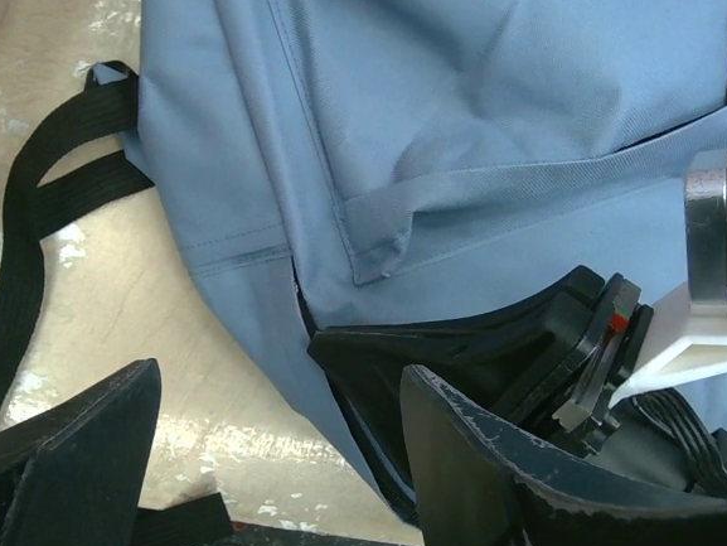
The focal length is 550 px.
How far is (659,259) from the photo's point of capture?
1.052 ft

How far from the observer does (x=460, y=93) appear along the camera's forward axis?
0.831 ft

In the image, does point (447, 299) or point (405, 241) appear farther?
point (447, 299)

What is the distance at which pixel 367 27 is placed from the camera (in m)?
0.25

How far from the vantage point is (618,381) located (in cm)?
17.2

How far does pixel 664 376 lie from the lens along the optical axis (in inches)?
6.65

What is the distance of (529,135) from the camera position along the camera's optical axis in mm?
252

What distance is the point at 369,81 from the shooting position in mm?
252

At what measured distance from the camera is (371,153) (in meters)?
0.25

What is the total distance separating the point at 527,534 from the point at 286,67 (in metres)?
0.23

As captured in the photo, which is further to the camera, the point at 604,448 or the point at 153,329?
the point at 153,329

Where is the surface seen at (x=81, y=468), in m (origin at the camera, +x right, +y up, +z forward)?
(-0.049, -0.034, 0.089)

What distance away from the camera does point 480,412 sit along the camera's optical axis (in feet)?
0.35

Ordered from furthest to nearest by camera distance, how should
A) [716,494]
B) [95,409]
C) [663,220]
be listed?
1. [663,220]
2. [716,494]
3. [95,409]

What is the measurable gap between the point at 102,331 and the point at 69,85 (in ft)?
0.45

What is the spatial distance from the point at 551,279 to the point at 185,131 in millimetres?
202

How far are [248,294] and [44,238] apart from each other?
122mm

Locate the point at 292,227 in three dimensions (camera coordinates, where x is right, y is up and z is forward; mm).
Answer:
(-34, 21, 253)

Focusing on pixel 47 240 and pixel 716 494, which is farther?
pixel 47 240

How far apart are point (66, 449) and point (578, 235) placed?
0.908 feet

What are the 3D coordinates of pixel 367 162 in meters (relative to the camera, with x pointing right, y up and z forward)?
(0.001, 0.051, 0.253)

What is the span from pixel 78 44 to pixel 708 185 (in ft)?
0.96

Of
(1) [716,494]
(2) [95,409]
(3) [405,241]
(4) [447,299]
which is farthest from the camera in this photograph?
(4) [447,299]
